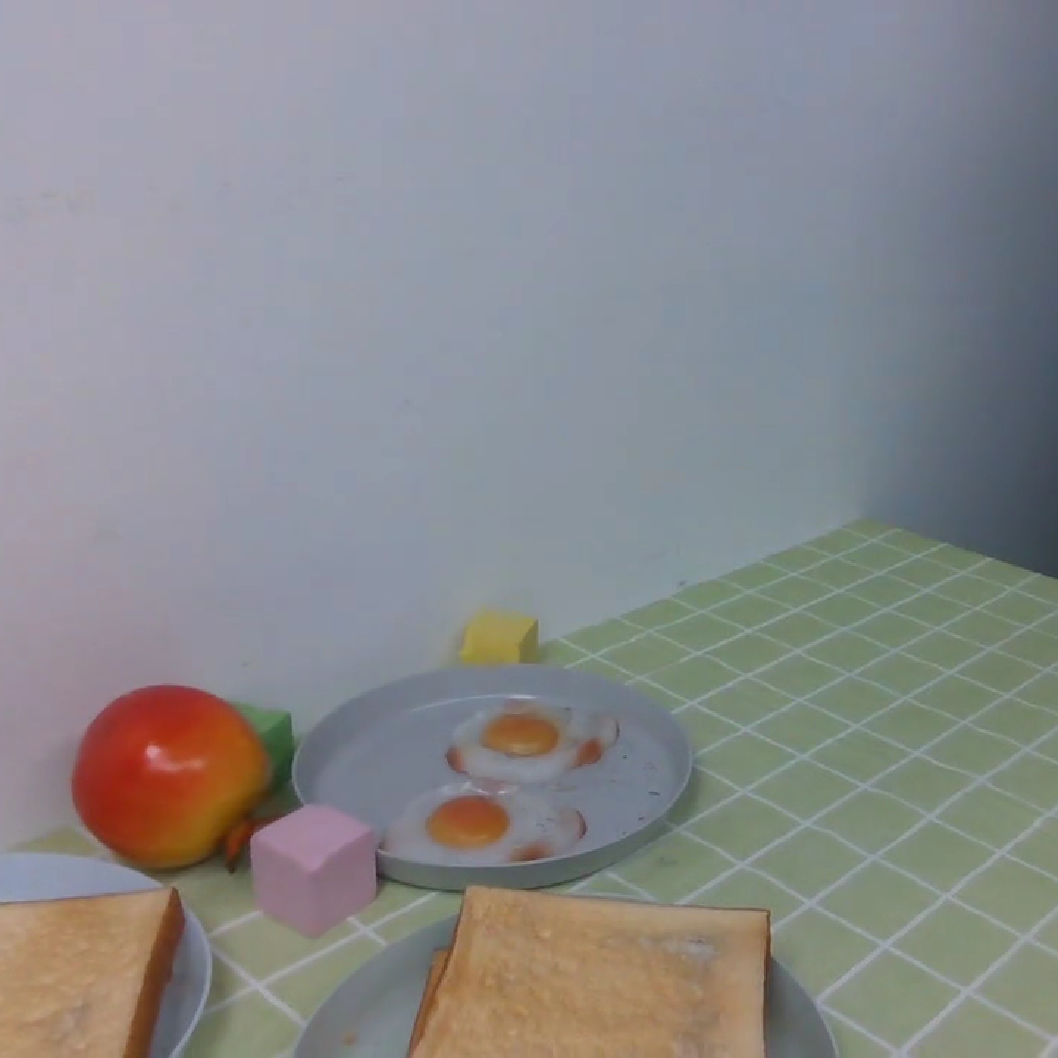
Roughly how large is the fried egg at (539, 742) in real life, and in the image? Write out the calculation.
Real span ≈ 8.2 cm
Edge pixels: (452, 732), (604, 751)
Span in pixels = √((604 − 452)² + (751 − 732)²) = 153 px
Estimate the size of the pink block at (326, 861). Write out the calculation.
Real span ≈ 5.4 cm
Edge pixels: (256, 899), (374, 836)
Span in pixels = √((374 − 256)² + (899 − 836)²) = 134 px
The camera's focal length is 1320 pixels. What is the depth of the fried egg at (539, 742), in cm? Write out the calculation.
Depth = focal length × real span ÷ span in pixels = 1320 × 8.2 ÷ 153 = 70.7 cm
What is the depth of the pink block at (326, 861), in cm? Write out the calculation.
Depth = focal length × real span ÷ span in pixels = 1320 × 5.4 ÷ 134 = 53.2 cm
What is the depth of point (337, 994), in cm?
49.2
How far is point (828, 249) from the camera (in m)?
0.903
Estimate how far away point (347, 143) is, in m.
0.616
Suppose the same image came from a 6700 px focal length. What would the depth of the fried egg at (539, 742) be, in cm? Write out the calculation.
Depth = focal length × real span ÷ span in pixels = 6700 × 8.2 ÷ 153 = 359.1 cm
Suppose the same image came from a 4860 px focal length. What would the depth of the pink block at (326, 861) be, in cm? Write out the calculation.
Depth = focal length × real span ÷ span in pixels = 4860 × 5.4 ÷ 134 = 195.9 cm
